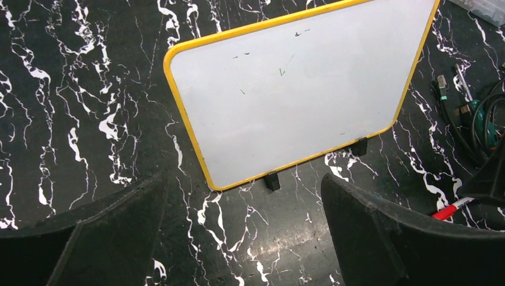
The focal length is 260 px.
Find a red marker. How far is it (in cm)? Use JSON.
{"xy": [448, 211], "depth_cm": 40.4}
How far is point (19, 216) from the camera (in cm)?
35.2
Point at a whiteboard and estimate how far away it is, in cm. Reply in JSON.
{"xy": [288, 83], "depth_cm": 28.1}
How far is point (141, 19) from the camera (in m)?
0.427
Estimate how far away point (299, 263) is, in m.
0.376
